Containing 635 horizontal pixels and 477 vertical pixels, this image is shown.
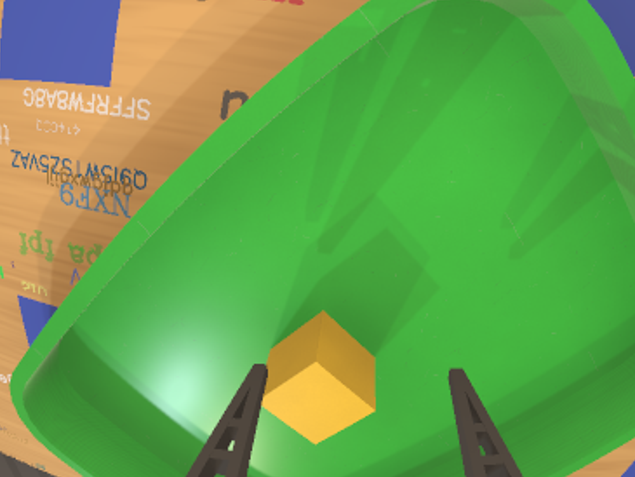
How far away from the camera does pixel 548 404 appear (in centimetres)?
18.1

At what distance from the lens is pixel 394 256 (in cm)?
15.7

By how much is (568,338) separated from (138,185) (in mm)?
182

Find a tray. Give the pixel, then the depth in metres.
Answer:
(420, 248), 0.154 metres

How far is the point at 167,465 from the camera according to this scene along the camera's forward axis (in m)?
0.223

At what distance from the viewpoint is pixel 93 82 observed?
14.3cm

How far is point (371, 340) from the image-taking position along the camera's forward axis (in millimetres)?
173

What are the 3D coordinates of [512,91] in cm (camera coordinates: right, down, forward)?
(6.0, -4.8, 12.8)

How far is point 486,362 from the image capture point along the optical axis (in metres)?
0.173

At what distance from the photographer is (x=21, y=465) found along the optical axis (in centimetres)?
26.1

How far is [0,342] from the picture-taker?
0.669ft

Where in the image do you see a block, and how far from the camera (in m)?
(320,380), 0.145 m

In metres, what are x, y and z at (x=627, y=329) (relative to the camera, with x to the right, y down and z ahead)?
(0.134, 0.038, 0.160)
